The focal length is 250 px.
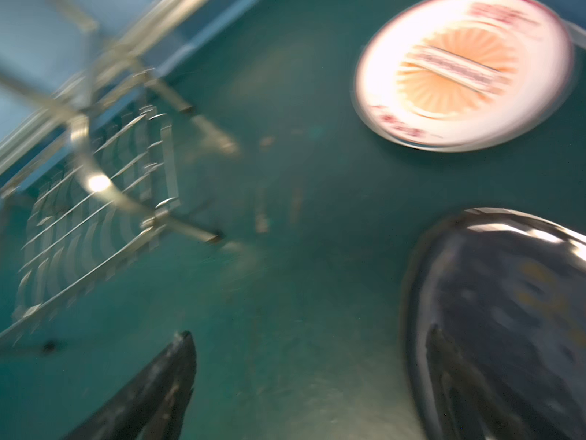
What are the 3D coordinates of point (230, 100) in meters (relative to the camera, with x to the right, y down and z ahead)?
(-0.098, -0.176, 0.384)

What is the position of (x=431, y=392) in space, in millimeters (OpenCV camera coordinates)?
(101, 116, 181)

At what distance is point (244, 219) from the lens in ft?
1.00

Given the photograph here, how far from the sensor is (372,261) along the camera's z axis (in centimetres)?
23.0

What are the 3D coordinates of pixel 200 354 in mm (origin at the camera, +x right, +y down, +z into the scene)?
(-100, 135, 279)

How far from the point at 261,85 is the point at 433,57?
0.756ft

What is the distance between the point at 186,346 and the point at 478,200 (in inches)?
9.32

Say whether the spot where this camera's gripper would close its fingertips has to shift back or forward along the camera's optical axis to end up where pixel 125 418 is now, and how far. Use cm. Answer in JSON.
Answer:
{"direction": "back", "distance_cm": 3.6}

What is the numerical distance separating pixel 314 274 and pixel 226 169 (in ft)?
0.61

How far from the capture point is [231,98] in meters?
0.38

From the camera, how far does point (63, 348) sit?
1.230 ft

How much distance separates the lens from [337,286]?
23.7 centimetres

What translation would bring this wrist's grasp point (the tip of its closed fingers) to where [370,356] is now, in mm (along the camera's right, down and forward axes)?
(61, 60, 112)

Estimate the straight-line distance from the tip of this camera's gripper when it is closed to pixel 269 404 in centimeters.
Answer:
17.7

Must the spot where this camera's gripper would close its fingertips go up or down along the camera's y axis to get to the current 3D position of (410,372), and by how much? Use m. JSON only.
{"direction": "down", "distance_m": 0.065}

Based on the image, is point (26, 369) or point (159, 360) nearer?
point (159, 360)

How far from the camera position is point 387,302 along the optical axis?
0.705ft

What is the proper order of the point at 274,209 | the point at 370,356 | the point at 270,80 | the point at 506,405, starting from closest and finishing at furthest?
the point at 506,405 < the point at 370,356 < the point at 274,209 < the point at 270,80

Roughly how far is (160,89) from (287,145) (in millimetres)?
208

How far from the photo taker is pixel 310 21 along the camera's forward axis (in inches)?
14.22

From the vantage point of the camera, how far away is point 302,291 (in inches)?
9.85

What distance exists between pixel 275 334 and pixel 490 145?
0.26 m

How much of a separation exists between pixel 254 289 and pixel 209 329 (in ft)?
0.22

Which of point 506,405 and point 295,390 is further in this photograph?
point 295,390

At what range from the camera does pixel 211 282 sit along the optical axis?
11.83 inches

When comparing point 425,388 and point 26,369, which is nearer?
point 425,388

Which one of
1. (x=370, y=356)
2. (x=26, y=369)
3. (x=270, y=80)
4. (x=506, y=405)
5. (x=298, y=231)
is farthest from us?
(x=26, y=369)
